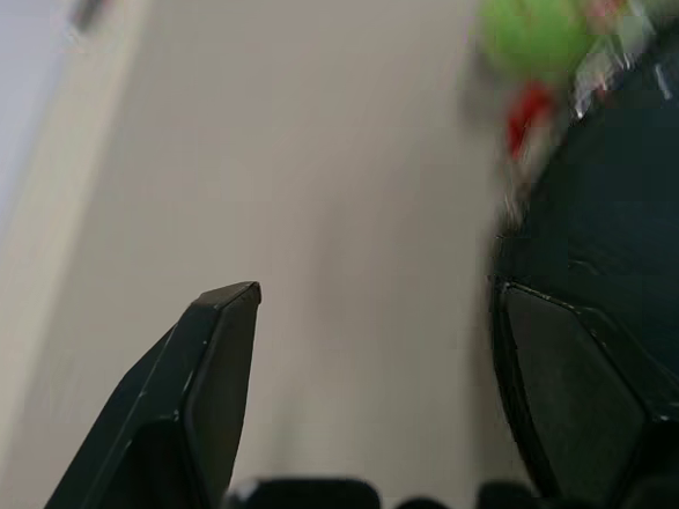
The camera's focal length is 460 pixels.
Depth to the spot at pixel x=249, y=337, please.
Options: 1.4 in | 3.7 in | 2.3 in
3.7 in
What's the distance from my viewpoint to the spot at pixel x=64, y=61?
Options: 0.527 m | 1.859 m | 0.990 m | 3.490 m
0.527 m
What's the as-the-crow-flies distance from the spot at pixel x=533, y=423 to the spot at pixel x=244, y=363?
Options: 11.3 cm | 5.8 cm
5.8 cm
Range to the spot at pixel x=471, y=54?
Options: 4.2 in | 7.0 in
7.0 in
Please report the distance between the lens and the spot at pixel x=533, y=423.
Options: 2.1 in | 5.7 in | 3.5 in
3.5 in
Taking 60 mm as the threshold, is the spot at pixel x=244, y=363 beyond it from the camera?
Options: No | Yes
Yes
